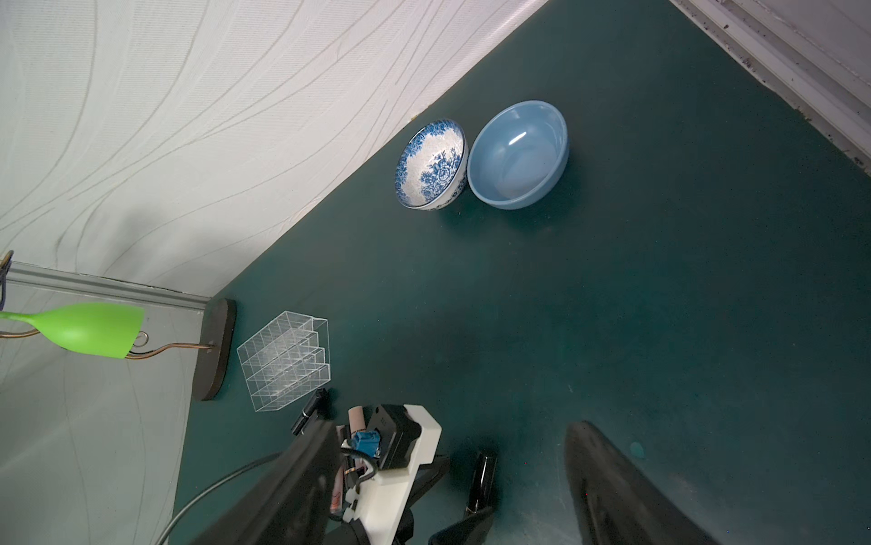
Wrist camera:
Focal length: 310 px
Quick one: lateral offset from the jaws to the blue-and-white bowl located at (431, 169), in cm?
left: 2.3

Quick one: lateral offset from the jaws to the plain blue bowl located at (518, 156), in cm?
right: 8.8

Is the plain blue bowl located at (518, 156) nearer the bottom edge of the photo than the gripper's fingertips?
no

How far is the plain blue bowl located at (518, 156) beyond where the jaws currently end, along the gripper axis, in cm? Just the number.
33.3

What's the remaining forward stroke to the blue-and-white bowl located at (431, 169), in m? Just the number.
0.387

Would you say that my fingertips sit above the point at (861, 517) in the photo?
yes

